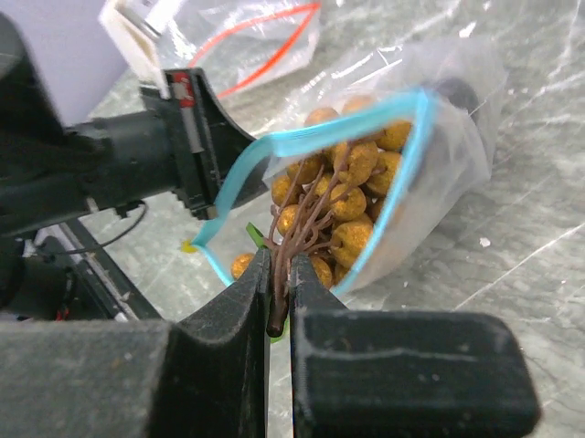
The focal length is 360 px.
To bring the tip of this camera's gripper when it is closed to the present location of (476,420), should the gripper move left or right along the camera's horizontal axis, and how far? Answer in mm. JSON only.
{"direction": "right", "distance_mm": 18}

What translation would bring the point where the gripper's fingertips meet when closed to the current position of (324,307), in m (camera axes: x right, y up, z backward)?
(0.009, -0.005, 0.062)

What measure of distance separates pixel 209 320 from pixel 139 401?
0.153 feet

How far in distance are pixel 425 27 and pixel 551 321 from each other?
0.315 meters

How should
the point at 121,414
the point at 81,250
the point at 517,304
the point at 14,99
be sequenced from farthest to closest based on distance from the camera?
the point at 81,250, the point at 517,304, the point at 14,99, the point at 121,414

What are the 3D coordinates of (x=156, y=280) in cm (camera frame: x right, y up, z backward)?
(-15.6, -7.0, -39.2)

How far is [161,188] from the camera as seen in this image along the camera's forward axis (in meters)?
0.236

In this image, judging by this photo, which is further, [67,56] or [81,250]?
[67,56]

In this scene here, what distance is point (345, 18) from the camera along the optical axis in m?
0.443

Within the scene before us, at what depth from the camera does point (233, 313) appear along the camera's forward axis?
84 mm

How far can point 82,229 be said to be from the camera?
0.482 m

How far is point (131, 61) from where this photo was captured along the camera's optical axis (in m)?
0.220

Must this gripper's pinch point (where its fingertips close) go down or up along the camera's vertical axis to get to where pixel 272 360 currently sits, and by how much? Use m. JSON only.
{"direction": "down", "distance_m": 0.106}

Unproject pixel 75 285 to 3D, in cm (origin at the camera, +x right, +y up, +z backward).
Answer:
(-26.5, -8.1, -42.2)

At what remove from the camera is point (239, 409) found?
68 millimetres

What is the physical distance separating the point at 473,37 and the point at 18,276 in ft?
1.736

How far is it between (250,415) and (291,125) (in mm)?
356

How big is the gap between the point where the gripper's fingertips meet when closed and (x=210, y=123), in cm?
13.3

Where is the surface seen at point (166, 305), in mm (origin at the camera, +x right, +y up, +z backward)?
(-138, -93, -373)

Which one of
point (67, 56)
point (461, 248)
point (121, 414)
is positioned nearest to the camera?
point (121, 414)

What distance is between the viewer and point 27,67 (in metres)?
0.144

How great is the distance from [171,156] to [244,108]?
0.243 meters

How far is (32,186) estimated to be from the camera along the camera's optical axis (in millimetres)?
189

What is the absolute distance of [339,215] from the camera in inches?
7.49

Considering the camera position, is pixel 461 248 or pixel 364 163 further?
pixel 461 248

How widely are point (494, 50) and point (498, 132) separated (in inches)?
3.71

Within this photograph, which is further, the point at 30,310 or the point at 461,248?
the point at 30,310
